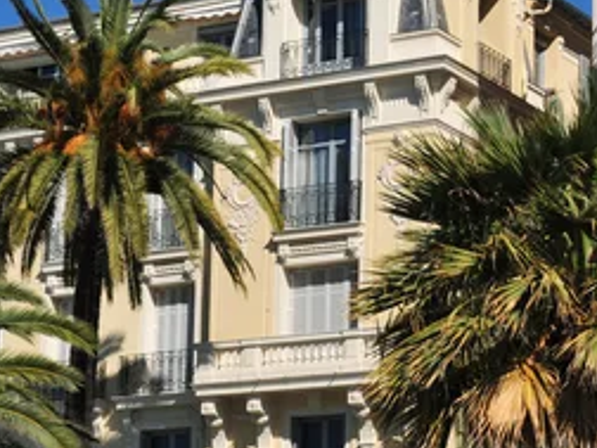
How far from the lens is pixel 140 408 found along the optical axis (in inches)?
1979

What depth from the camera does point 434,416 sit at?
32.4 metres

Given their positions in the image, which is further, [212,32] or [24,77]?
[212,32]

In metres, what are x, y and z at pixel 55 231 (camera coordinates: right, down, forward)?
(-5.25, 0.15, 52.79)

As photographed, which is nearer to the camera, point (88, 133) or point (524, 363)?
point (524, 363)

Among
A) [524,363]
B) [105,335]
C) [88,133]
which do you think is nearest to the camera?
[524,363]

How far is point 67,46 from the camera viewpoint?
4414 cm

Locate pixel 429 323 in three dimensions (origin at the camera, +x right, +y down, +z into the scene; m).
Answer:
(1.77, 1.34, 33.17)

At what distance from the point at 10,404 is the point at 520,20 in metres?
19.2

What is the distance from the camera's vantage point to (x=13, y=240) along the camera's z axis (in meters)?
42.7

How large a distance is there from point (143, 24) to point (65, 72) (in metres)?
1.67

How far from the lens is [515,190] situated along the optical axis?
3318 centimetres

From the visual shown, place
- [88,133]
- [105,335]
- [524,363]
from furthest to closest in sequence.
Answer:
[105,335]
[88,133]
[524,363]

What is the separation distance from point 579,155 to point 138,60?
508 inches

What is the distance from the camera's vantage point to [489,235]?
32983 millimetres

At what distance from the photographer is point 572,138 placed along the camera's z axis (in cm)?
3278

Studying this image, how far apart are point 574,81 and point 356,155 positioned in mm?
7660

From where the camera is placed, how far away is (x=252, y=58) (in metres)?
50.7

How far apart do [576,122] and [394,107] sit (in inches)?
620

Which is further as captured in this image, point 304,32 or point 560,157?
point 304,32

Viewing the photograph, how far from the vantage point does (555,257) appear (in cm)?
3261

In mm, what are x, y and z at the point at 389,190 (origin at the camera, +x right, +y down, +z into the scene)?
(1762, -642, 47460)

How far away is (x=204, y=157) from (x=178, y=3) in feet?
29.6
